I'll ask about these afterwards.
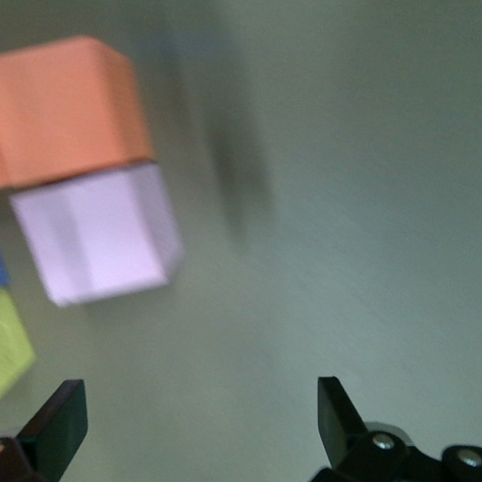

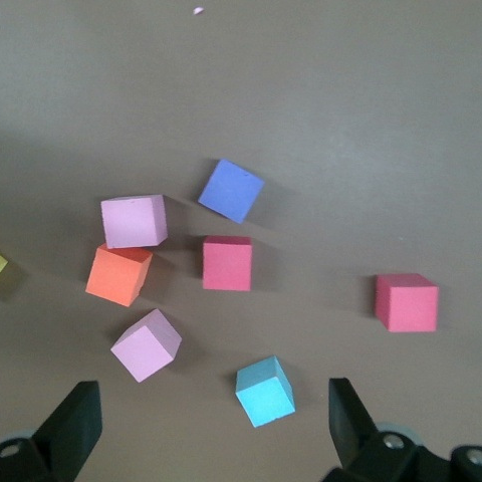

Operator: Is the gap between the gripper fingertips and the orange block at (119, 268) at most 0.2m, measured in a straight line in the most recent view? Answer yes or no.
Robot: no
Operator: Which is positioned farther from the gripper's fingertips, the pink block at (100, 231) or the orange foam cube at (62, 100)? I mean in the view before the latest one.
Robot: the orange foam cube
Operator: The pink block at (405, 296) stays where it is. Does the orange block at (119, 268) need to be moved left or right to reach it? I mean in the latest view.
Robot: right
